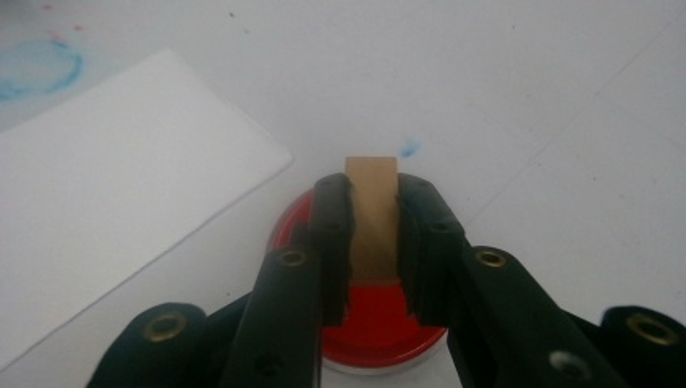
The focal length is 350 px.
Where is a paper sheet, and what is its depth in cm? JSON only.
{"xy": [130, 164], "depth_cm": 16.7}
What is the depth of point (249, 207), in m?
0.160
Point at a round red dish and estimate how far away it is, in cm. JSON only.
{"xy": [379, 340], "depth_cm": 12.5}
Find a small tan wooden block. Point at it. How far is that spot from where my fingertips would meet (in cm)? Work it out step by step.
Where the fingertips would meet: pixel (370, 214), depth ≈ 11.2 cm
Small tan wooden block: pixel (369, 172), depth ≈ 10.4 cm
Forward = object depth - fingertip depth = 10.4 - 11.2 = -0.8 cm
Right of the fingertips ≈ -0.1 cm
Down from the fingertips ≈ -1.3 cm
Distance = sqrt(forward^2 + right^2 + down^2) = sqrt((-0.8)^2 + (-0.1)^2 + (-1.3)^2) = 1.5 cm
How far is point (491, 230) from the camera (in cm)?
16.3
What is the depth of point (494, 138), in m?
0.188
